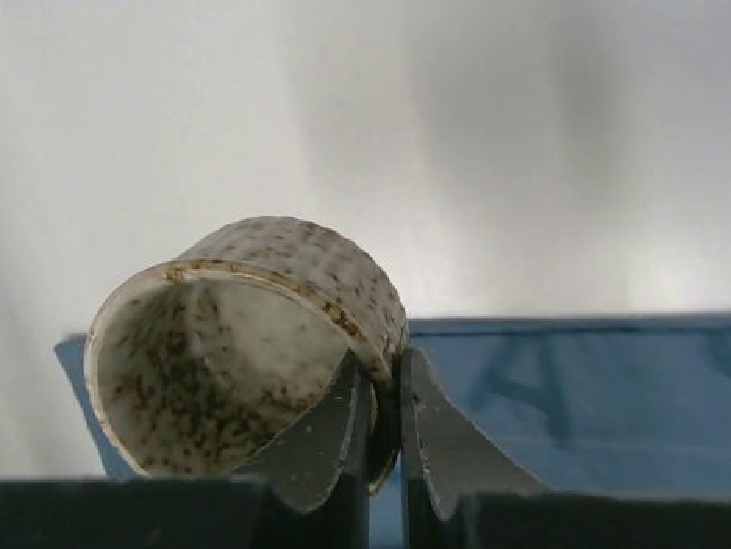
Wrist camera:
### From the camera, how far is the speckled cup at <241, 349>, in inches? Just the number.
6.6

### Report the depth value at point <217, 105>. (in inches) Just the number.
12.0

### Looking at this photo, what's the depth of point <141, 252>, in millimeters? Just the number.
373

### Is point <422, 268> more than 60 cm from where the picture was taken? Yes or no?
no

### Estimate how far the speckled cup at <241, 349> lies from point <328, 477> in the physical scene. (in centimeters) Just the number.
9.5

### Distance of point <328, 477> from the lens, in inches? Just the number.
3.0

